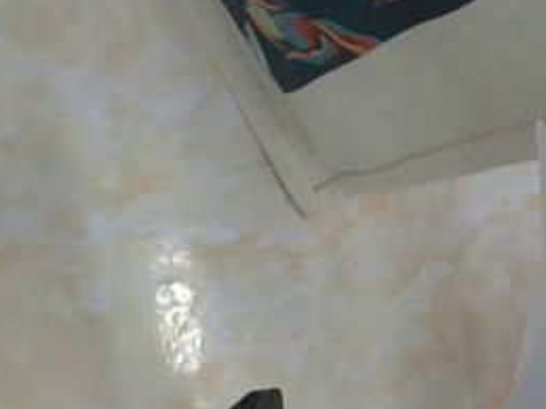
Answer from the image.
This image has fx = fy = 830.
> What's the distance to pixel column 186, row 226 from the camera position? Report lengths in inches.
About 13.4 in.
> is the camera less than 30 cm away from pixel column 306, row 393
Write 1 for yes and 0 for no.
0
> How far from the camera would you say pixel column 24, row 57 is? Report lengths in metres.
About 0.318 m.
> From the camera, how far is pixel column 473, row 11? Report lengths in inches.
About 8.9 in.
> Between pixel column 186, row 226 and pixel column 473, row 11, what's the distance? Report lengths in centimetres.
About 15.7 cm.
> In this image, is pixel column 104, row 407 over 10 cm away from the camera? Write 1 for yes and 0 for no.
1
